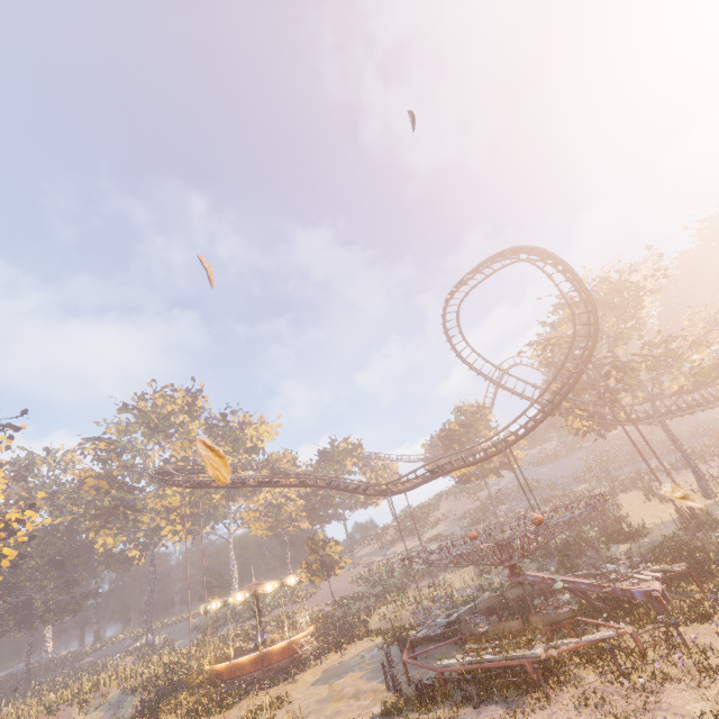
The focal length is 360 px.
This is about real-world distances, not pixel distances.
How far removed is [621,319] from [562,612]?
25759mm

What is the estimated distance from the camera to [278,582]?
2650 centimetres

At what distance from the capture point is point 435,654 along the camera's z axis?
17.6 m

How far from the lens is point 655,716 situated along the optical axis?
7.49 m

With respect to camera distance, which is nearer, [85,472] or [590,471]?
[590,471]

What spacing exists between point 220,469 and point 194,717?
25.8 metres

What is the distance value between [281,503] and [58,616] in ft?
105

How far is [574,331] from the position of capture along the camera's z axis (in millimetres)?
24094

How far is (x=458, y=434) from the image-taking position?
162 feet

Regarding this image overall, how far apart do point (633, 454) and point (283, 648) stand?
163ft

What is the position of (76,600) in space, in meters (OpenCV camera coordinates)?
(-38.19, 32.57, 48.59)

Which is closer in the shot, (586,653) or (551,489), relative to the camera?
(586,653)

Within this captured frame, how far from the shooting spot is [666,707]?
7.62 m

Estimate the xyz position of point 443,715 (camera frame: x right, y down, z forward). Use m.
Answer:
(2.42, 10.27, 10.38)

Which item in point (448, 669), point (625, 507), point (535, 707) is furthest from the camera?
point (625, 507)

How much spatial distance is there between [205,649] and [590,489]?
45675 millimetres

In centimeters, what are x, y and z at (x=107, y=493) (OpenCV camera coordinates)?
(-3580, 1906, 5103)

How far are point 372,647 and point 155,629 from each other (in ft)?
199

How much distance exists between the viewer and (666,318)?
73.2 metres

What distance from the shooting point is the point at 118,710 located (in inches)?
1130

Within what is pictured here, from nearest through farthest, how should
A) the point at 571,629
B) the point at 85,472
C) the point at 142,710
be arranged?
the point at 571,629 → the point at 142,710 → the point at 85,472

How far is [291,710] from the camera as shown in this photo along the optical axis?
15.5 metres

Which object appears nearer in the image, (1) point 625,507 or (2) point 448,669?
(2) point 448,669
